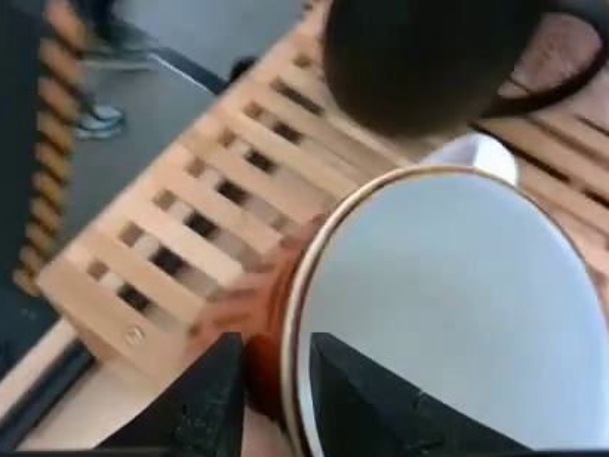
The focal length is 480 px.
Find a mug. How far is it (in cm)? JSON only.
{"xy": [423, 57], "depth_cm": 21.9}
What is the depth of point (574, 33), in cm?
25.3
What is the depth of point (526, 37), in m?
0.210
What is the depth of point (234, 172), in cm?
27.5
